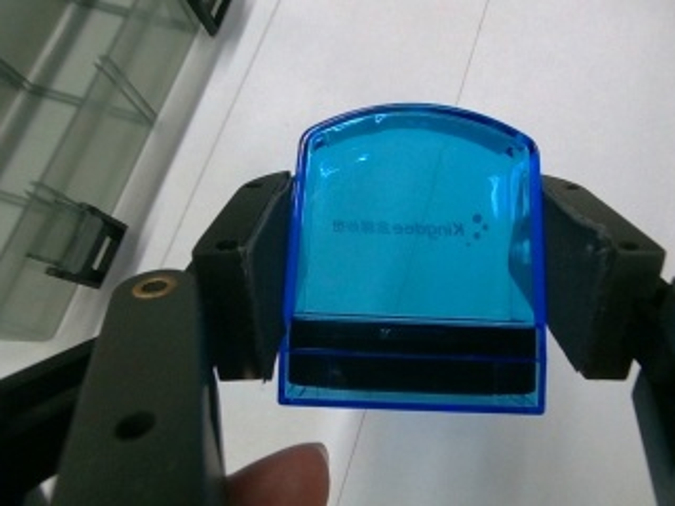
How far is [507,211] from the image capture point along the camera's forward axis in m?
0.088

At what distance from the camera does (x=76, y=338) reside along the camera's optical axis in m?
0.182

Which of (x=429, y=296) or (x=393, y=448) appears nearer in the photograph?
(x=429, y=296)

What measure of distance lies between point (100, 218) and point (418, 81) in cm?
13.7

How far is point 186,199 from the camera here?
19.2 centimetres

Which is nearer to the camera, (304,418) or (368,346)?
(368,346)

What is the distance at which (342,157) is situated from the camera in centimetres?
9.0

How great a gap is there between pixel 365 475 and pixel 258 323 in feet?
0.346

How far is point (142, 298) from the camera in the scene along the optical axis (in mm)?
74

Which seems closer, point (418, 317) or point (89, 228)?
point (418, 317)

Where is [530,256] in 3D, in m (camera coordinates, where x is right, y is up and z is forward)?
(0.038, -0.001, 0.086)

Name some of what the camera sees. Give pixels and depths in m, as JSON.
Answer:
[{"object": "blue case", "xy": [416, 247], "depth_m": 0.087}]

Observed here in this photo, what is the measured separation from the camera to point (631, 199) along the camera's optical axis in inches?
6.86

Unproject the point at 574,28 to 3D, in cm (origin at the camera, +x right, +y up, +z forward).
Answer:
(10.7, 10.2, 19.7)

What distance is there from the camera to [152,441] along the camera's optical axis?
0.051 meters

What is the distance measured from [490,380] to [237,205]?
58 mm

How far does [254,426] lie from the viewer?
166 mm

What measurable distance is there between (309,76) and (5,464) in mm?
176
